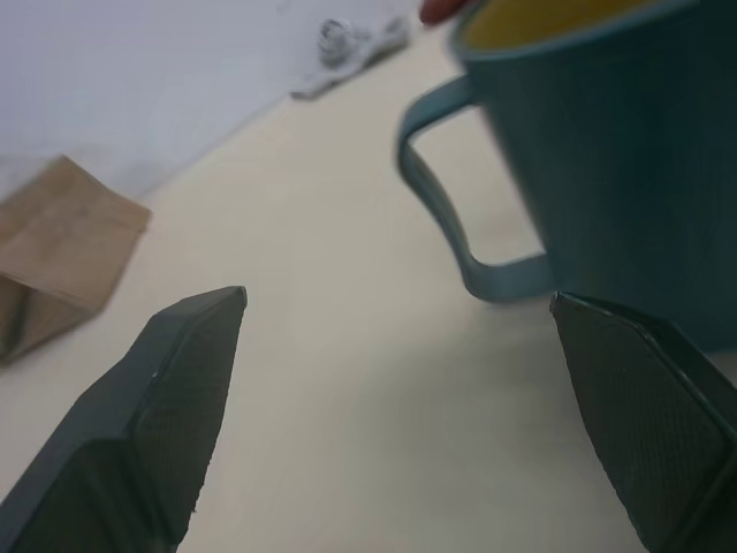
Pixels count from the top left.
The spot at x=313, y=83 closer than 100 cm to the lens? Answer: yes
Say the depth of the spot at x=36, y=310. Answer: 38.8 cm, roughly.
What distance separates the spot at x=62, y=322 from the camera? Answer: 38.9 cm from the camera.
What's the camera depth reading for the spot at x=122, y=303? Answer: I'd say 40.1 cm.
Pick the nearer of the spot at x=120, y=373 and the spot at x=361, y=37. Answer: The spot at x=120, y=373 is in front.
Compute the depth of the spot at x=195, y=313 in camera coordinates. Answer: Approximately 7.5 cm.
